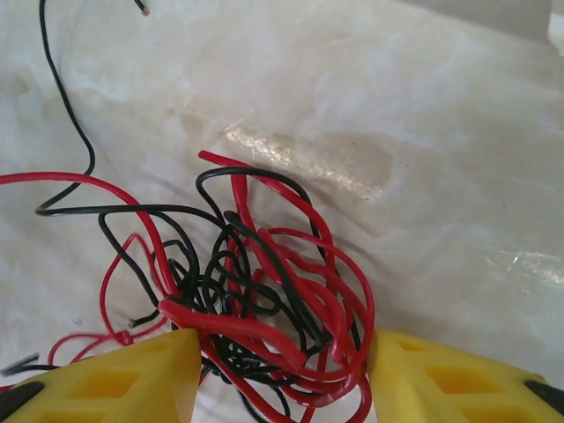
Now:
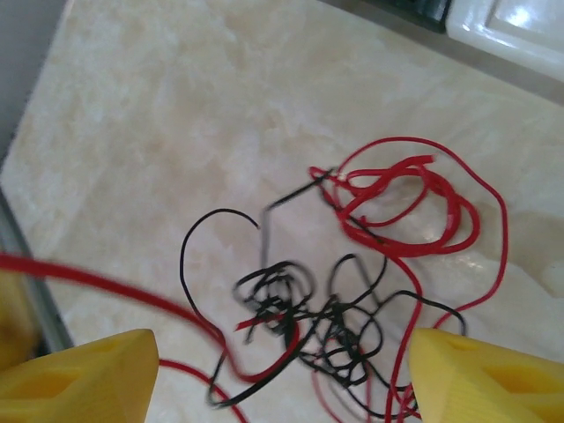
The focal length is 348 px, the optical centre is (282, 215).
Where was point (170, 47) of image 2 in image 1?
out of view
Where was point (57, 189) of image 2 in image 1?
out of view
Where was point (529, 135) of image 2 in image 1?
[310, 31]
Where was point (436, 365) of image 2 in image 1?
on the gripper
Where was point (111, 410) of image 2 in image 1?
on the gripper
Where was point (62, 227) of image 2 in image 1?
out of view
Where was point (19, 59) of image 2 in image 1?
out of view
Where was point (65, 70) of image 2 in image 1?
out of view
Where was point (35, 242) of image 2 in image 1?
out of view
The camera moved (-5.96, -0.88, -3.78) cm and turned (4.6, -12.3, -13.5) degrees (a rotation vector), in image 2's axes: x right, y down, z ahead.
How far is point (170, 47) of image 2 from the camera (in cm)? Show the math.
Match in image 1: out of view, so can't triangulate
Estimated depth ~ 28.9 cm
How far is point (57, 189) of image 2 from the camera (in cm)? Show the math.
Match in image 1: out of view, so can't triangulate
Estimated depth ~ 36.8 cm
